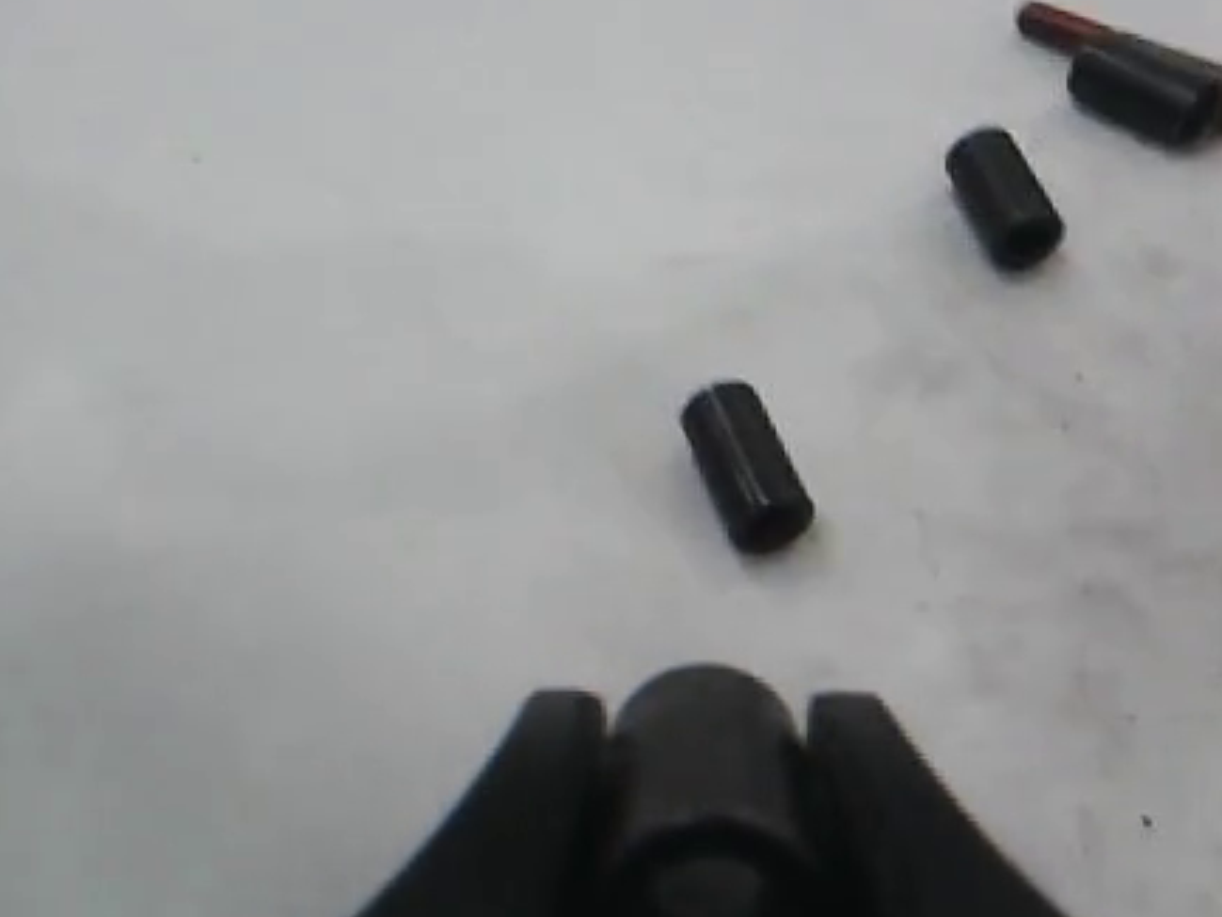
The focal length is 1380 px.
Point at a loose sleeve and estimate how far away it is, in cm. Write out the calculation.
Pixel: (746, 466)
Edge pixels: (704, 387), (785, 549)
Size in the image = √((785 − 704)² + (549 − 387)²) = 181 px
True size ≈ 3.9 cm
Distance = focal length × true size ÷ size in the image = 1380 × 3.9 ÷ 181 = 29.7 cm
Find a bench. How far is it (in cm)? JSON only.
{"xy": [230, 362], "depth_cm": 32.7}
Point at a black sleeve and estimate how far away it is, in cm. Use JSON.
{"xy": [704, 884], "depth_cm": 9.4}
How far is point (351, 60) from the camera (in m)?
0.406
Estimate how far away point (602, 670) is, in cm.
26.6
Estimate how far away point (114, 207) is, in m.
0.368
